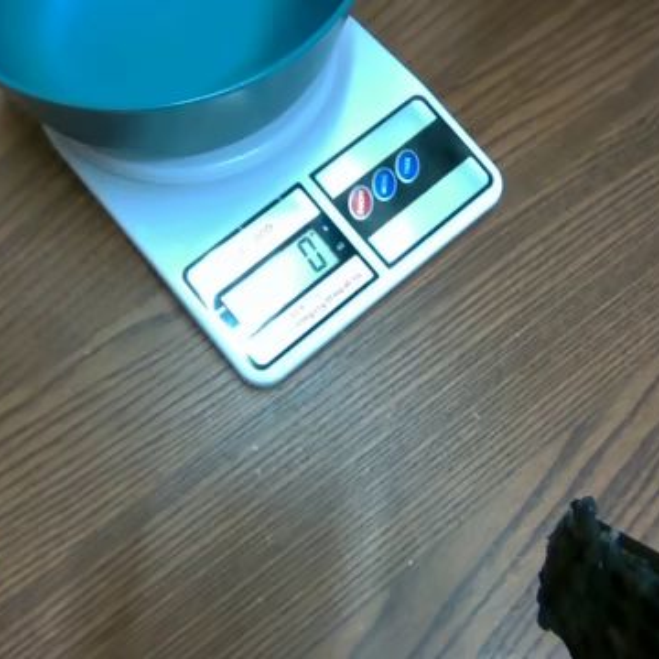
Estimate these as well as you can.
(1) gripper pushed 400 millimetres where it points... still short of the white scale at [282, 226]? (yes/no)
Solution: No
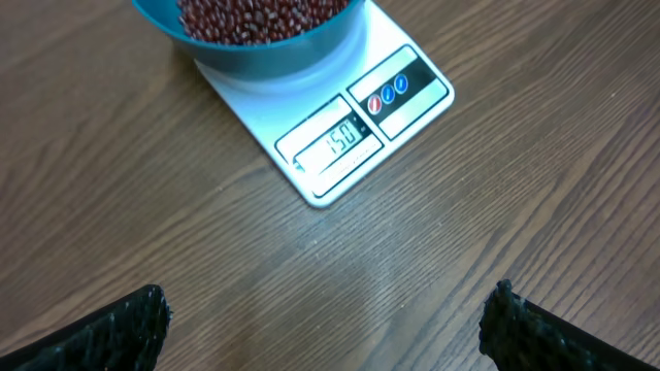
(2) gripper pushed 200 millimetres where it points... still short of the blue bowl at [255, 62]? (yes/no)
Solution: No
